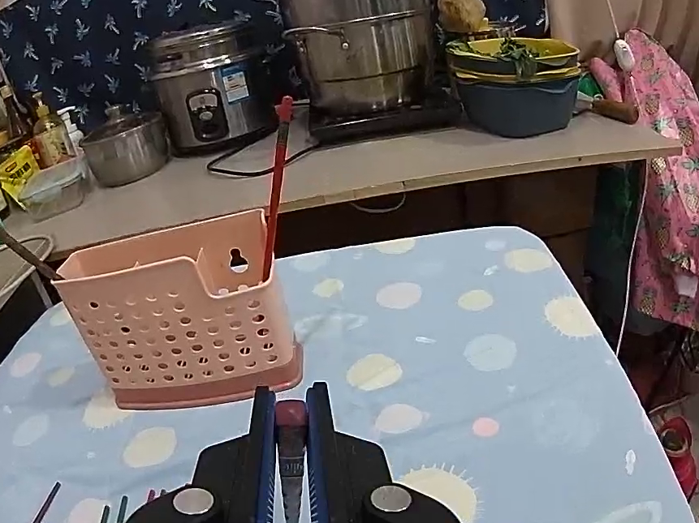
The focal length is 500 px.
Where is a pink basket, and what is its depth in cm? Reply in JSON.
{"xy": [165, 310], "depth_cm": 39.3}
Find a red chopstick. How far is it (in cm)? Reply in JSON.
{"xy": [282, 149], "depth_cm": 38.6}
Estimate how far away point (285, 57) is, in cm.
116.8
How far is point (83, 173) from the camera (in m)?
0.939
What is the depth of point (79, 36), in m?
1.132
